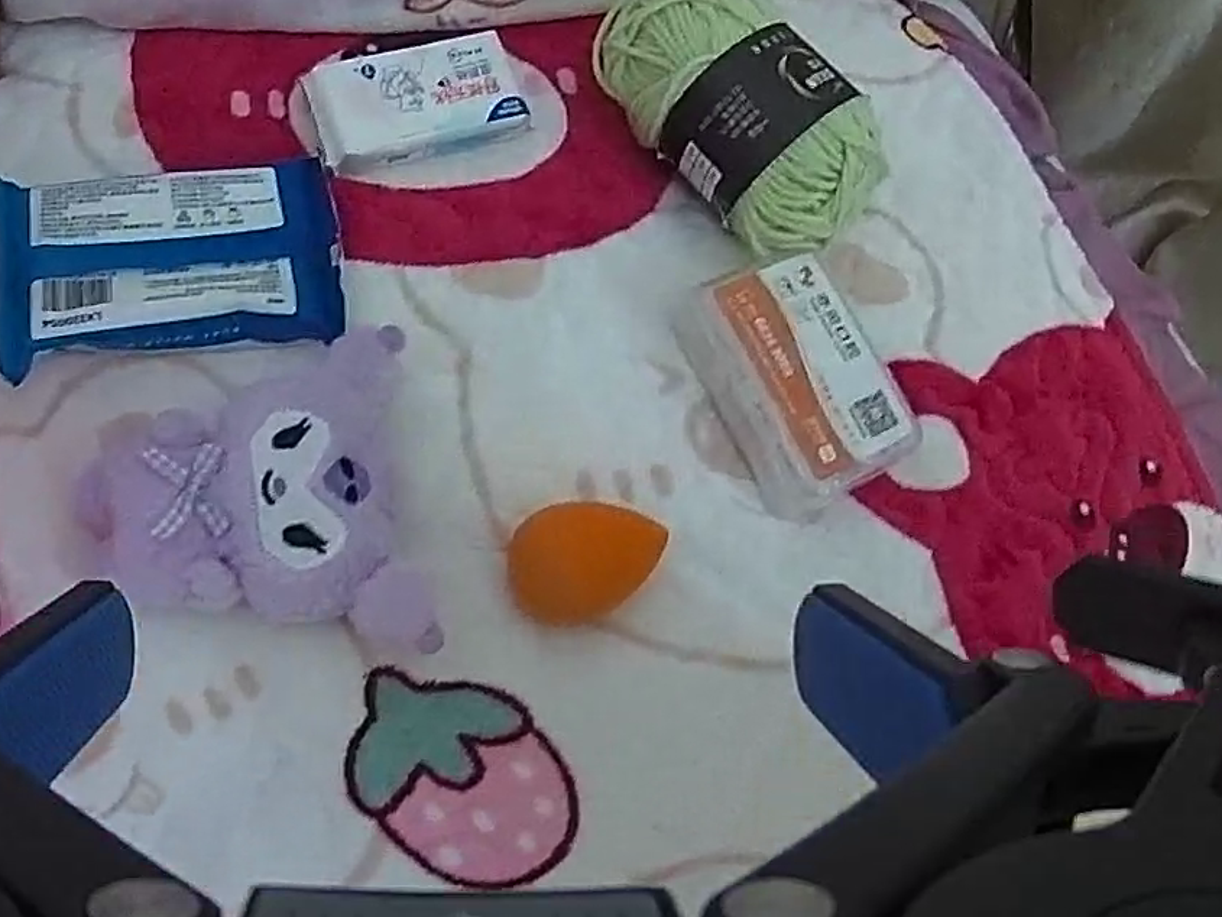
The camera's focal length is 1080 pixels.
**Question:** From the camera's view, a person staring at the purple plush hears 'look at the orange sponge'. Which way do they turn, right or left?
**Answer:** Right

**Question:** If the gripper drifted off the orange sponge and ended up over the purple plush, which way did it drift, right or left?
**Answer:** Left

